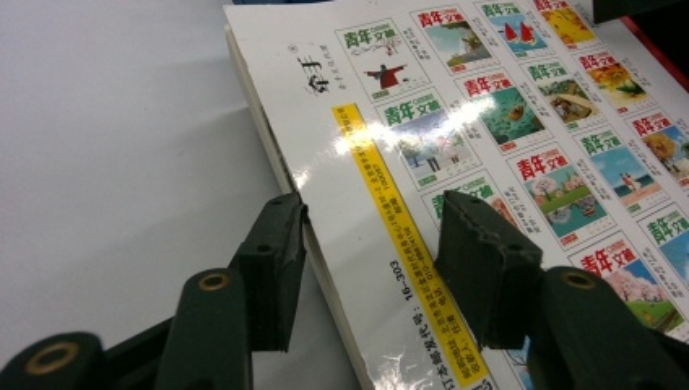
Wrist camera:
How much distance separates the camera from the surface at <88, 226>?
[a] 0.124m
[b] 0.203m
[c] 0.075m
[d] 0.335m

[a] 0.124m

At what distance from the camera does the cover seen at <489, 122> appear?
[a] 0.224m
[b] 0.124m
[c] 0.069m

[b] 0.124m

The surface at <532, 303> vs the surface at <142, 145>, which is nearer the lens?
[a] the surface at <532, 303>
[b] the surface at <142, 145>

[a] the surface at <532, 303>

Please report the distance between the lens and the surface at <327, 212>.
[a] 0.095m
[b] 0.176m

[a] 0.095m

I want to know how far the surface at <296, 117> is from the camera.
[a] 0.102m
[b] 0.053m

[a] 0.102m

